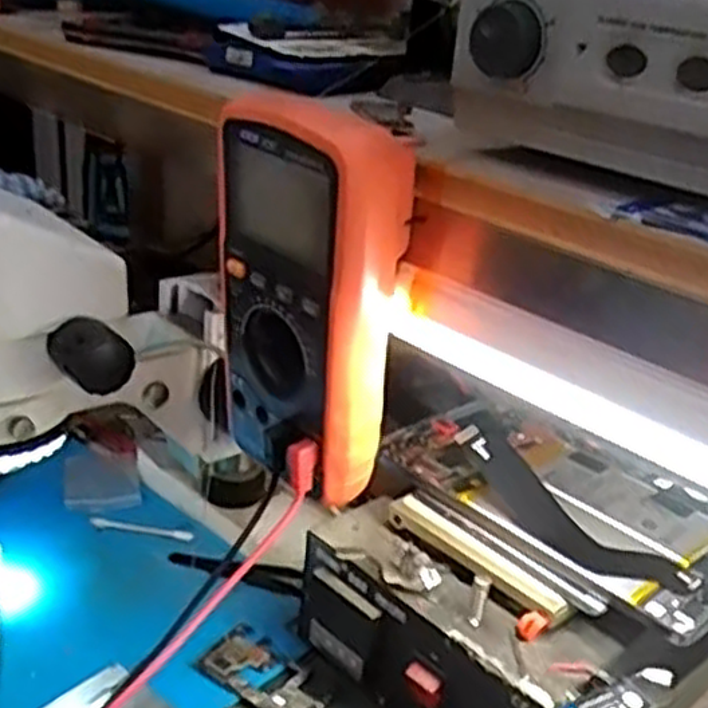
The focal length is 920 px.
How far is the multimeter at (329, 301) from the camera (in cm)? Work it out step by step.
Edges: (321, 101), (321, 500)
Actual size ≈ 18.4 cm
Size in pixels = 500 - 101 = 399 px
Depth = focal length × actual size / size in pixels = 920 × 18.4 / 399 = 42.4 cm
